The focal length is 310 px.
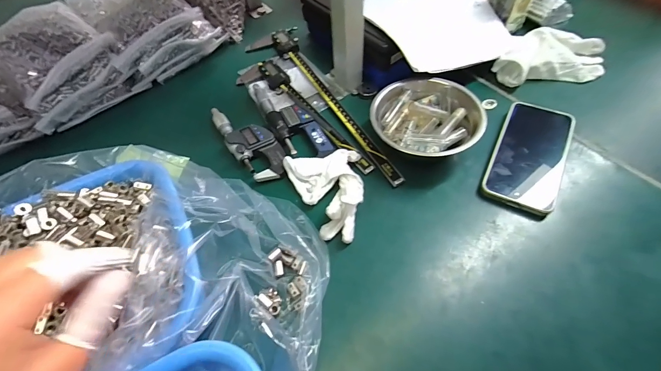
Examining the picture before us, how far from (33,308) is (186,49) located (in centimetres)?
46.4

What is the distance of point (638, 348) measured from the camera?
0.866ft

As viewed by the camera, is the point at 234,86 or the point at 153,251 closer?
the point at 153,251

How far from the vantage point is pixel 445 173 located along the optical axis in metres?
0.38

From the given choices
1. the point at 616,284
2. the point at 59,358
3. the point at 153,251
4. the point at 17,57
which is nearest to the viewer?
the point at 59,358

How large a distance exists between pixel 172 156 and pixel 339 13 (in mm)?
254

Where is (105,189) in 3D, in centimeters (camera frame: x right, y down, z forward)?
(-22.9, 0.4, 31.7)

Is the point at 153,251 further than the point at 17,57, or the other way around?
the point at 17,57

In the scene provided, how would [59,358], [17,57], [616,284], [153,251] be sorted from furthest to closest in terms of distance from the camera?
[17,57]
[616,284]
[153,251]
[59,358]

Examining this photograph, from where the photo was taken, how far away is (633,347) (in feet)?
0.87

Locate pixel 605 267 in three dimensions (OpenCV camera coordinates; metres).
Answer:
(0.268, 0.080, 0.306)

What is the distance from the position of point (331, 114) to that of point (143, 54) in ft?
0.97

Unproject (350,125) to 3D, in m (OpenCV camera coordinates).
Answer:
(0.027, -0.083, 0.426)

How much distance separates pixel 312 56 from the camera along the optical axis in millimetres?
590

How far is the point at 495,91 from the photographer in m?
0.45

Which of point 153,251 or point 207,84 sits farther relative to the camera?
point 207,84

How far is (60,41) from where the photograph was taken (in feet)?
1.44

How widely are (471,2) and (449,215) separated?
14.24 inches

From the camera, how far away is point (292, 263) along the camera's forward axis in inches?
12.58

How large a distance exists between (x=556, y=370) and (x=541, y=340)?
0.081ft

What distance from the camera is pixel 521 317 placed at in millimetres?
284

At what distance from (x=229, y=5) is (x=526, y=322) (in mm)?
632

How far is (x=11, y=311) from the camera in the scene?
0.463ft
